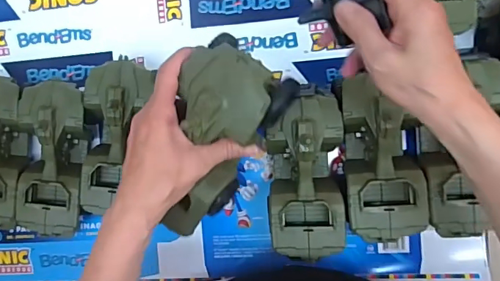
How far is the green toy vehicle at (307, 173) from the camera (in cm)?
48.6
